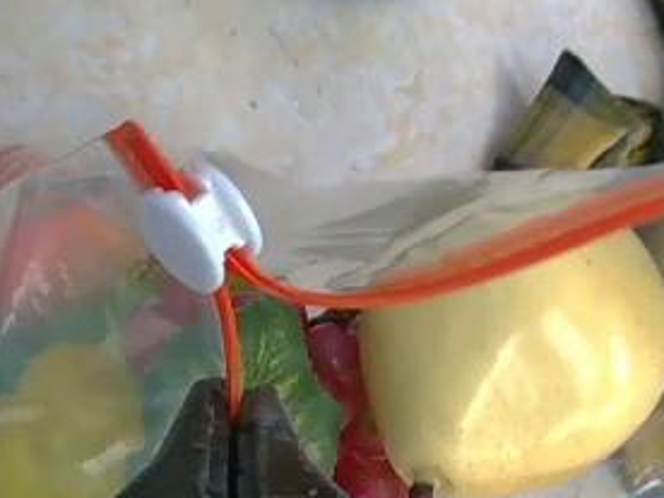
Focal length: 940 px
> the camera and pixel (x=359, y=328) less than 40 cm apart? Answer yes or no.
Yes.
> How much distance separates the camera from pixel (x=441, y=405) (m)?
Around 0.213 m.
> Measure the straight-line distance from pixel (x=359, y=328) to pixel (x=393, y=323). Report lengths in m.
0.011 m or so.
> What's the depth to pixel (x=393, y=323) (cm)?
21.7 cm.
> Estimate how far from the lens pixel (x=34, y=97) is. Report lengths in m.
I'd say 0.373 m.
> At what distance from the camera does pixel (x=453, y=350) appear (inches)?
8.4 in.
